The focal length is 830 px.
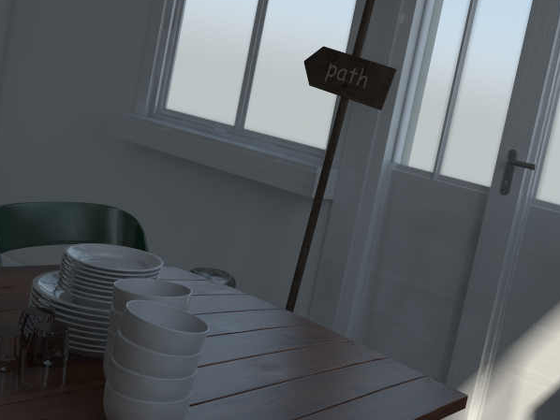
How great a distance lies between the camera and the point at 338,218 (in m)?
3.64

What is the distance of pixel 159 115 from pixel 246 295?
2.26 meters

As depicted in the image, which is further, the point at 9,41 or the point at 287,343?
the point at 9,41

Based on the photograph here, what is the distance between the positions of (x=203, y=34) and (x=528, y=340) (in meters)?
2.33

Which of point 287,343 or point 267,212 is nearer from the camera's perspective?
point 287,343

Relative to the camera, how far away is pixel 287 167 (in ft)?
12.0

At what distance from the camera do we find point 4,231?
270 centimetres

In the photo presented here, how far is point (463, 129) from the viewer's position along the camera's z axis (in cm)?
332

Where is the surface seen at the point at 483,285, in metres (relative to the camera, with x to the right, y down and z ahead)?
(0.79, 0.29, 3.16)

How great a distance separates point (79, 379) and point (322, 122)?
2.40 meters

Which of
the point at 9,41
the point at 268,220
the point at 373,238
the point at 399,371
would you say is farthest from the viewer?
the point at 9,41

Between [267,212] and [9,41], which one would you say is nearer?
[267,212]

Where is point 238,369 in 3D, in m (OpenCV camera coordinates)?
(-0.09, 0.34, 1.80)

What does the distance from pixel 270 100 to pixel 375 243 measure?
94cm

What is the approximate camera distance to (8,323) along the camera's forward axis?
1.83m

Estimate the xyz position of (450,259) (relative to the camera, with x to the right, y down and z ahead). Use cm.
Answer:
(69, 20, 333)

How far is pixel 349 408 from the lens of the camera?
1690 millimetres

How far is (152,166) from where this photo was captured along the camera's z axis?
14.8ft

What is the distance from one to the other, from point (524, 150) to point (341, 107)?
2.56 ft

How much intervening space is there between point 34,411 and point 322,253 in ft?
7.70

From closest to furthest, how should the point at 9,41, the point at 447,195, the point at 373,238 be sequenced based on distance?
the point at 447,195, the point at 373,238, the point at 9,41

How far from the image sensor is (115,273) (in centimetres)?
170

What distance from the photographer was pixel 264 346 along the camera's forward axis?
1986mm
